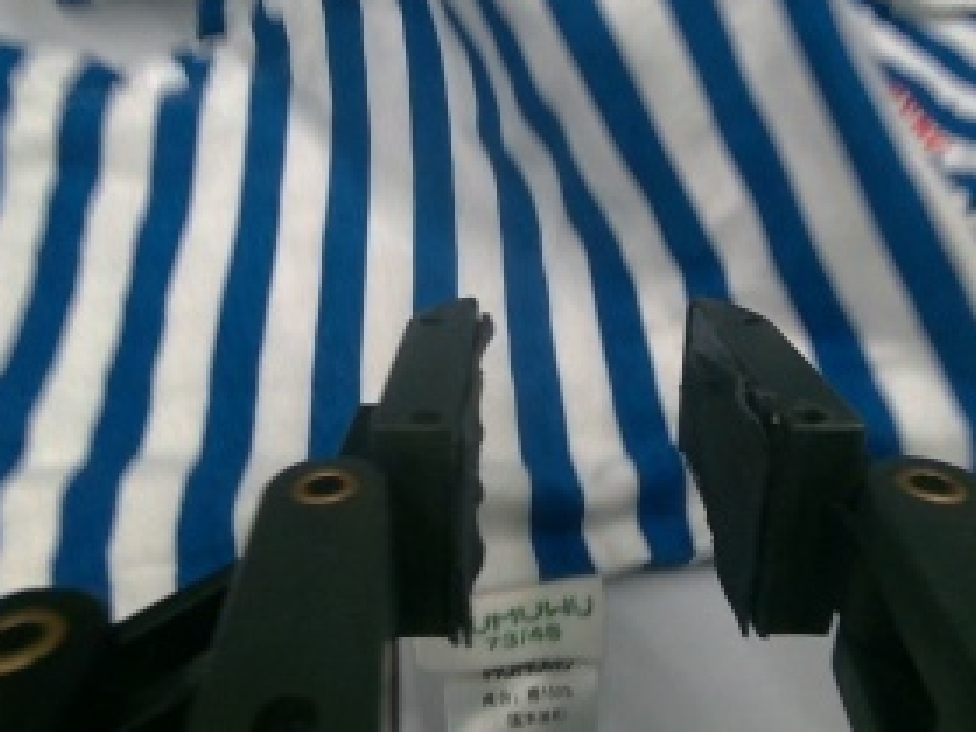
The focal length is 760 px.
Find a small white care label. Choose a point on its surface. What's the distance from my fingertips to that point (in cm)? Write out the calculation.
Where the fingertips would meet: pixel (579, 356), depth: about 11.2 cm
Small white care label: pixel (508, 656), depth: about 11.8 cm
Ahead = object depth - fingertip depth = 11.8 - 11.2 = 0.6 cm
Right of the fingertips: about -1.0 cm
Down from the fingertips: about 4.7 cm
Straight-line distance = sqrt(ahead^2 + right^2 + down^2) = sqrt(0.6^2 + (-1.0)^2 + 4.7^2) = 4.8 cm
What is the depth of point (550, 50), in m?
0.161
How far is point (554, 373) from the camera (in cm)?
14.7
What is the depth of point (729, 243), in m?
0.160
